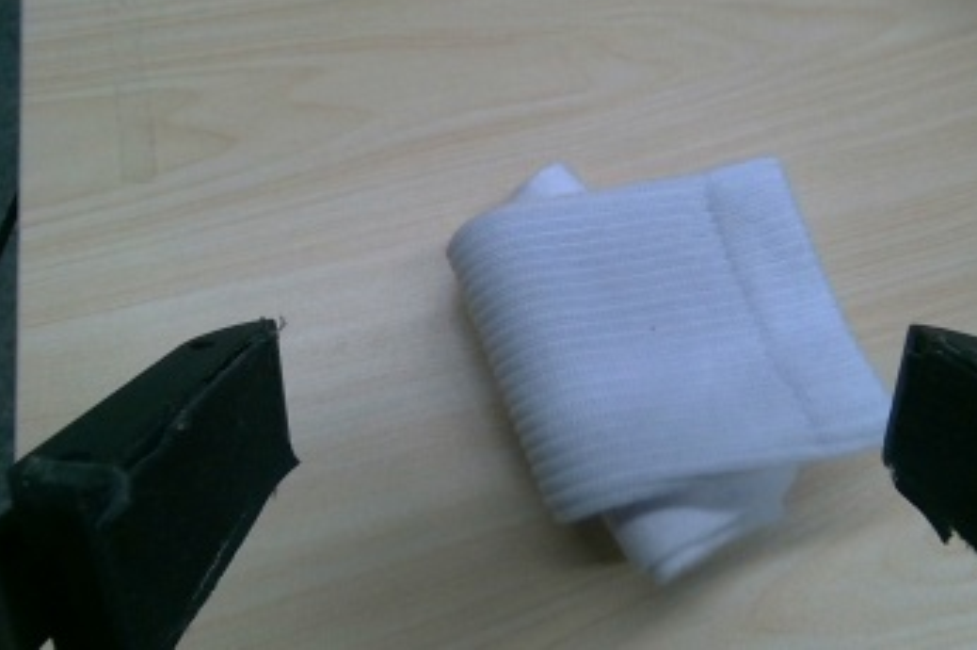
| true width of the folded white ribbed cloth at pixel (659,354) | 3 inches |
| the folded white ribbed cloth at pixel (659,354) depth | 5 inches |
